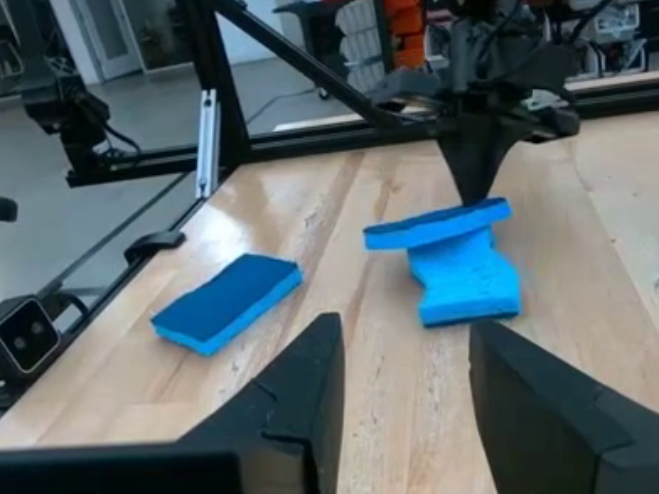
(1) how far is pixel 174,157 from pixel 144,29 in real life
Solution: It comes to 481.4 cm.
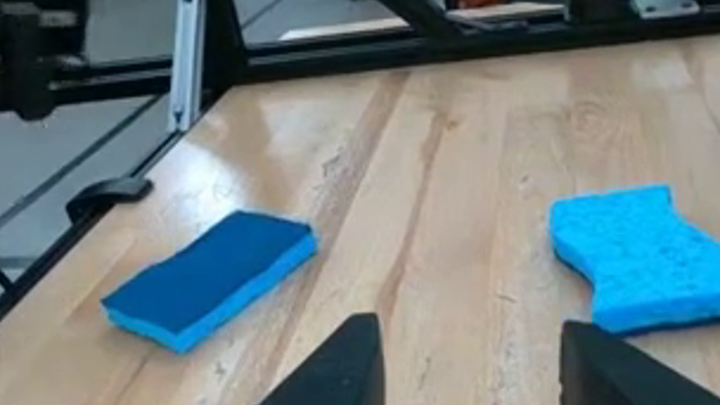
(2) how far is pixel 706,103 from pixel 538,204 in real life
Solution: It comes to 17.6 cm.
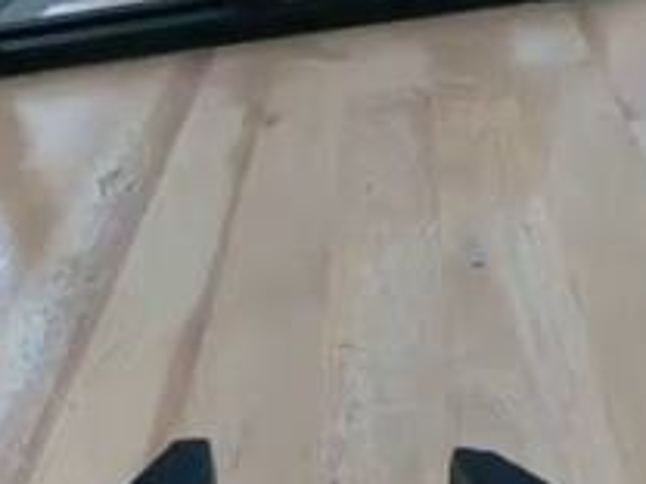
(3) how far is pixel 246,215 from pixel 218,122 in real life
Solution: It comes to 12.7 cm.
